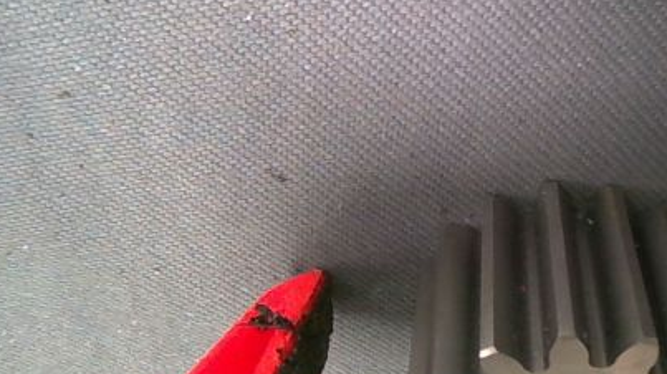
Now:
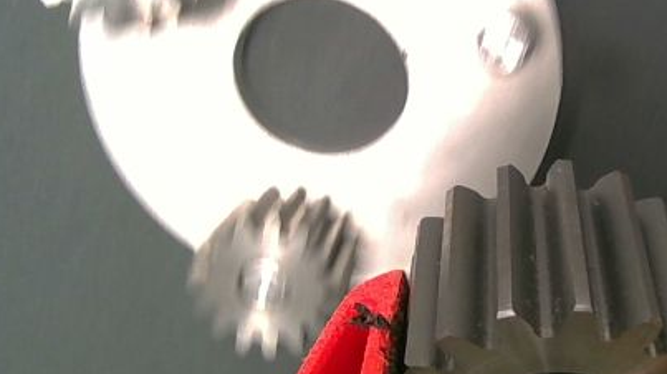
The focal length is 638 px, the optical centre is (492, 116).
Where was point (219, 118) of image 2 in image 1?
out of view
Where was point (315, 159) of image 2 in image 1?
out of view
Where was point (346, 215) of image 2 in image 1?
out of view
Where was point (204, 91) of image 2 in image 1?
out of view
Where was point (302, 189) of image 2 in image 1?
out of view
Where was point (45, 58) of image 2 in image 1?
out of view
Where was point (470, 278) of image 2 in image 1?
on the gripper
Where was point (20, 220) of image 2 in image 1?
out of view
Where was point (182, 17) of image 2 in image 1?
out of view
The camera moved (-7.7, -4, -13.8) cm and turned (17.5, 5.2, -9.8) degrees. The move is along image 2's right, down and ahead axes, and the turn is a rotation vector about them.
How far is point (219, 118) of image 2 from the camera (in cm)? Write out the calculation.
In image 1: out of view, so can't triangulate
Estimated depth ≈ 18.2 cm
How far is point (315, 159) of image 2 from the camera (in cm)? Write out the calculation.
In image 1: out of view, so can't triangulate
Estimated depth ≈ 18.7 cm
